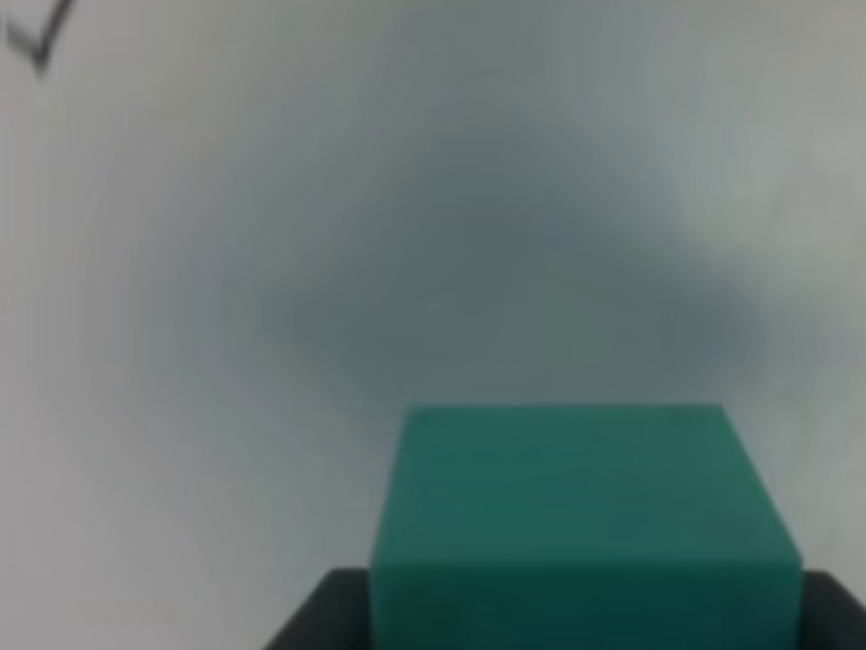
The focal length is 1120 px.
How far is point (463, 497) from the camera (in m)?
0.12
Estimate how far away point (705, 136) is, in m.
0.21
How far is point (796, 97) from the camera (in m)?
0.21
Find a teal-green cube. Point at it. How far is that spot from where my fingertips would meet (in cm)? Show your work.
Where the fingertips would meet: pixel (585, 614), depth ≈ 12.4 cm
Teal-green cube: pixel (587, 573), depth ≈ 10.4 cm
Forward = object depth − fingertip depth = 10.4 − 12.4 = -2.0 cm
Right of the fingertips ≈ 0.0 cm
Down from the fingertips ≈ -0.9 cm
Straight-line distance = √(forward² + right² + down²) = √((-2.0)² + 0.0² + (-0.9)²) = 2.2 cm
